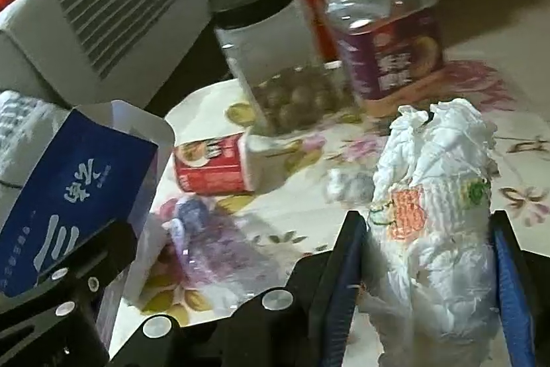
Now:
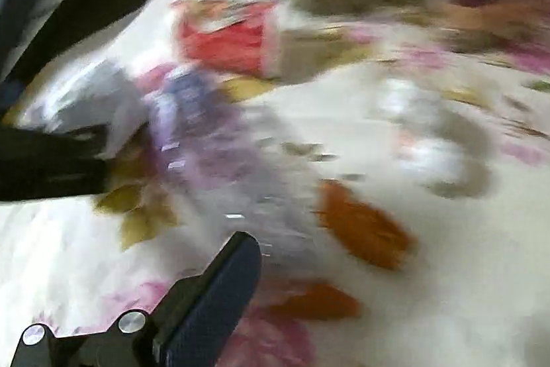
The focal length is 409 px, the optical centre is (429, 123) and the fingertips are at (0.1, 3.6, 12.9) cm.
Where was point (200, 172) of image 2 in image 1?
[213, 269]
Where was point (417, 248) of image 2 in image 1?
[375, 289]
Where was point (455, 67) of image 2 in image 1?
[380, 147]
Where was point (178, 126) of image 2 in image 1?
[191, 239]
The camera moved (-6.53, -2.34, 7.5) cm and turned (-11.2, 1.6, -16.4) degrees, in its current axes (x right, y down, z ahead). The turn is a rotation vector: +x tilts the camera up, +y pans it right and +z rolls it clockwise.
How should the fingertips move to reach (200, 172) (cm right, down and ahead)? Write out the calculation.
Match in image 1: (213, 269)
Lens distortion: too large to triangulate
Depth ≈ 20.3 cm
Right of the camera ≈ -12.9 cm
Down from the camera ≈ 2.7 cm
Offset = (right, down, depth) − fingertips = (-12.9, 2.7, 20.3) − (0.1, 3.6, 12.9) = (-13.0, -0.9, 7.4) cm
Between the fingers? no
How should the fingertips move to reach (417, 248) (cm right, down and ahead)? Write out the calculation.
Match in image 1: (375, 289)
Lens distortion: too large to triangulate
Depth ≈ 22.3 cm
Right of the camera ≈ -0.7 cm
Down from the camera ≈ 7.0 cm
Offset = (right, down, depth) − fingertips = (-0.7, 7.0, 22.3) − (0.1, 3.6, 12.9) = (-0.8, 3.4, 9.4) cm
Between the fingers? no
